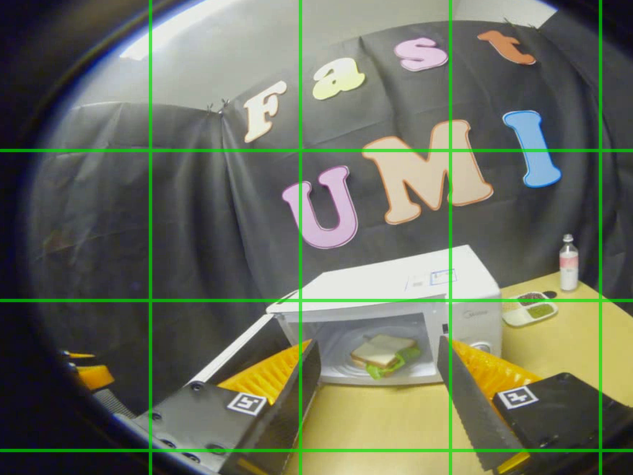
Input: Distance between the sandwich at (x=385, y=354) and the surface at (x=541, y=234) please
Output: The 3D distance between the sandwich at (x=385, y=354) and the surface at (x=541, y=234) comes to 0.676 m.
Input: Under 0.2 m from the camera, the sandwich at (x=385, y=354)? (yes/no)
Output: no
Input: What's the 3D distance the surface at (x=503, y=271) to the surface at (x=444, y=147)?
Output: A string stretched from the surface at (x=503, y=271) to the surface at (x=444, y=147) would measure 0.523 m.
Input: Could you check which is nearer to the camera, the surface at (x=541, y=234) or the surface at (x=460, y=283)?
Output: Checking the surface at (x=541, y=234) against the surface at (x=460, y=283), the one with less depth is the surface at (x=460, y=283).
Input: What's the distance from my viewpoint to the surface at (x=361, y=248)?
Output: The scene depth at the surface at (x=361, y=248) is 0.815 m.
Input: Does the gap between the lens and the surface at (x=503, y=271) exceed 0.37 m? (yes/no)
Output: yes
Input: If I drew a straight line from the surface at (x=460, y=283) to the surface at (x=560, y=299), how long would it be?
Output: The real-world distance between the surface at (x=460, y=283) and the surface at (x=560, y=299) is approximately 0.486 m.
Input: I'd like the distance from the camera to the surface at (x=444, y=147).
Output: The surface at (x=444, y=147) appears at a camera distance of 0.621 m.
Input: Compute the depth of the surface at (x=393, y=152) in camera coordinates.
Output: The distance between the lens and the surface at (x=393, y=152) is 0.706 m.
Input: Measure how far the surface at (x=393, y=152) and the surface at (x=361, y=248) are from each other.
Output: A string stretched from the surface at (x=393, y=152) to the surface at (x=361, y=248) would measure 0.398 m.
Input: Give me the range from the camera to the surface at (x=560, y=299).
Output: The scene depth at the surface at (x=560, y=299) is 0.367 m.
